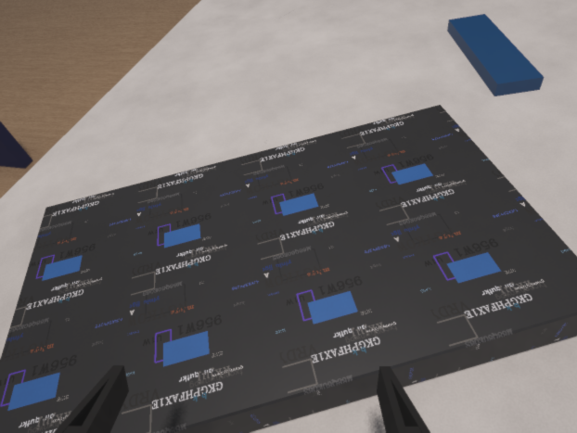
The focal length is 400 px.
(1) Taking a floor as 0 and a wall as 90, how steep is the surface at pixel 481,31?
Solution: 0 deg
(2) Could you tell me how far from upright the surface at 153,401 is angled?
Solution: 90 deg
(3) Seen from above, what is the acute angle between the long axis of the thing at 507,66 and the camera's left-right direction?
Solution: 88 deg
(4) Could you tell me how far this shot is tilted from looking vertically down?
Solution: 42 deg
